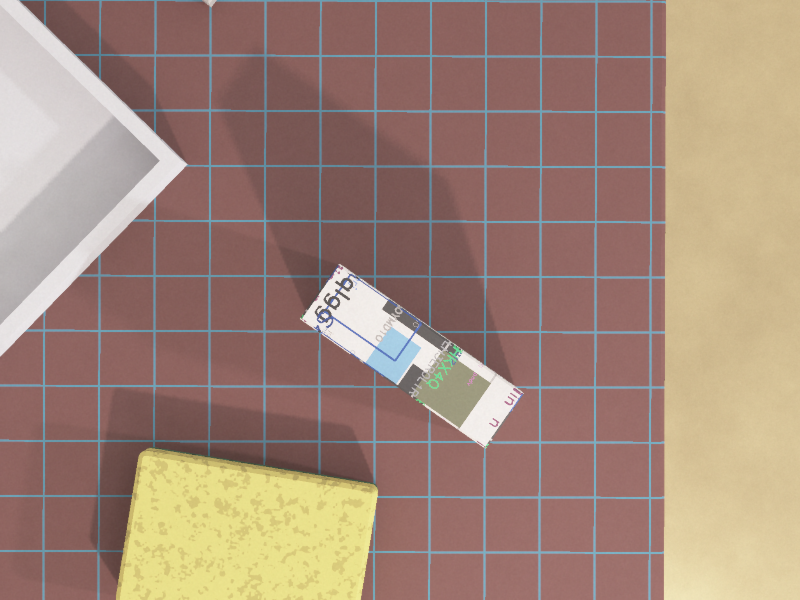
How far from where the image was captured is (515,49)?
35.98 inches

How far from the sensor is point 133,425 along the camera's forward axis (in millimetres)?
914

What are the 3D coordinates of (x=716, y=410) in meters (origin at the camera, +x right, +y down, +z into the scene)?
(0.237, 0.083, 1.564)

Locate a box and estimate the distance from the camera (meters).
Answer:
[412, 355], 0.840 meters

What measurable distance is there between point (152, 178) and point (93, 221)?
4.1cm

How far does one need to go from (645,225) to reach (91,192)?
9.55 inches

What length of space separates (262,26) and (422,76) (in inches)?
2.89

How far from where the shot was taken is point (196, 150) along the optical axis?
35.99 inches

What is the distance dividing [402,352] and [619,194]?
13.8 centimetres

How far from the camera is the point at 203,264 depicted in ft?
2.999

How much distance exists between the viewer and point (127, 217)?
89.2cm

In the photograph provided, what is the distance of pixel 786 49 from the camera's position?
5.128ft

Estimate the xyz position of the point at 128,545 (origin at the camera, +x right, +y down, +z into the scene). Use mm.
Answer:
(-116, 105, 889)

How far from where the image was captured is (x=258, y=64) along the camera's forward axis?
91.4 cm

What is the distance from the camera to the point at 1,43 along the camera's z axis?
2.989 ft
